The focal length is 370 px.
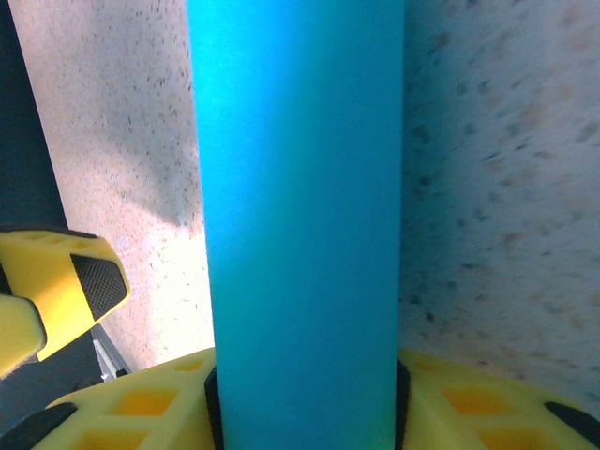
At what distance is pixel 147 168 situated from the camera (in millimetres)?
227

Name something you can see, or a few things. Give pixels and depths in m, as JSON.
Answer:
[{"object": "paper strip", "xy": [300, 187], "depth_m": 0.059}]

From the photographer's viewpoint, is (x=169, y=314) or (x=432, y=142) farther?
(x=169, y=314)

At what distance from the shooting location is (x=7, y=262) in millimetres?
151

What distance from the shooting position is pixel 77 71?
301 mm

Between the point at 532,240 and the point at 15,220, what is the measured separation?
26.80 inches

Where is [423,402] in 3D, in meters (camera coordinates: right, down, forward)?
(0.021, 0.030, 0.063)

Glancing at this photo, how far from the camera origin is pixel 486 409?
0.209 feet

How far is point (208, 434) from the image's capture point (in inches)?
2.80

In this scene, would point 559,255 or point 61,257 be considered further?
point 61,257

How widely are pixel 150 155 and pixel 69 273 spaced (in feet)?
0.31

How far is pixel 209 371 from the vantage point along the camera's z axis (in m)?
0.07

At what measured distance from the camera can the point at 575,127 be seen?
0.204 ft

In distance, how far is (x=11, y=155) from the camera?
1.741 ft

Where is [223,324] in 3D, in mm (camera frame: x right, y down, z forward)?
(-14, 17, 65)

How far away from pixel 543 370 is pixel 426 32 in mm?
76

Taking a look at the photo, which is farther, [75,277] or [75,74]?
[75,74]
